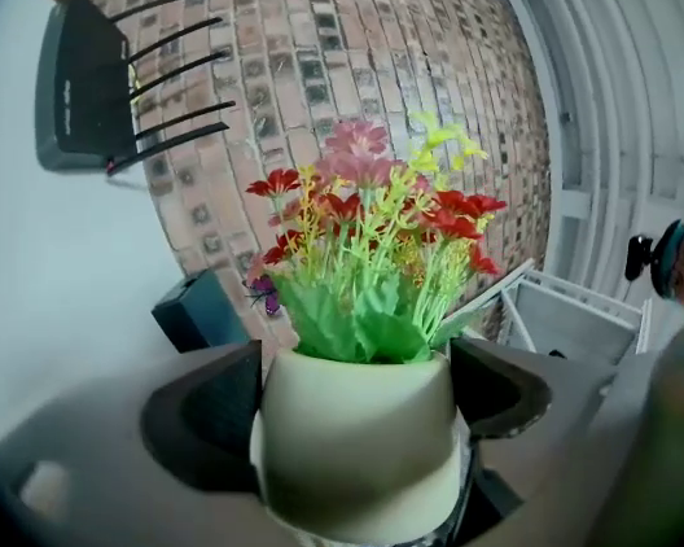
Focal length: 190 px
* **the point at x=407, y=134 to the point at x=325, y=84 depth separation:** 9.0 cm
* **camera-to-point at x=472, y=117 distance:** 41.9 cm
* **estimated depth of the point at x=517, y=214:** 63.7 cm
